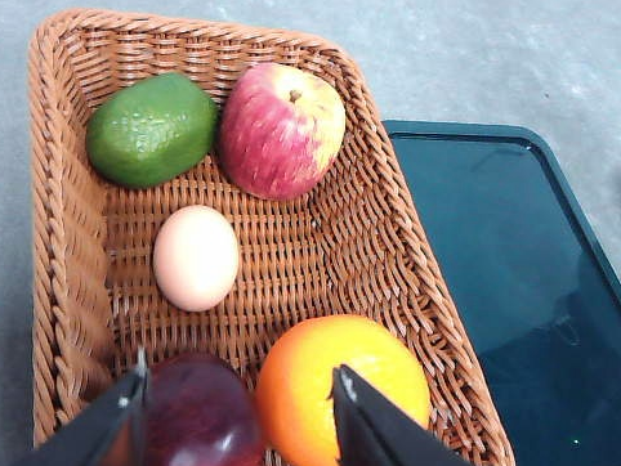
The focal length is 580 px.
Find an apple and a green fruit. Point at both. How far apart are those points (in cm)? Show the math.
Apple: at (284, 119), depth ≈ 30.9 cm
Green fruit: at (151, 131), depth ≈ 30.3 cm
Offset across the image ≈ 6.9 cm
Depth offset = 30.9 − 30.3 = 0.6 cm
Total distance = √(offset across the image² + depth offset²) = √(6.9² + 0.6²) = 6.9 cm
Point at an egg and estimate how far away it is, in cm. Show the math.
Position in the image: (197, 247)
Edge pixels: (196, 206), (196, 310)
Apparent size = 310 − 206 = 104 px
Physical size ≈ 5.4 cm
Depth = focal length × physical size ÷ apparent size = 580 × 5.4 ÷ 104 = 30.1 cm
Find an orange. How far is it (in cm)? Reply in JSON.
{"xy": [295, 404], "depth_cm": 24.6}
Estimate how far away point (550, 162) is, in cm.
46.5
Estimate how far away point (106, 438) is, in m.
0.10
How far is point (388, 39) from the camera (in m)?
0.51
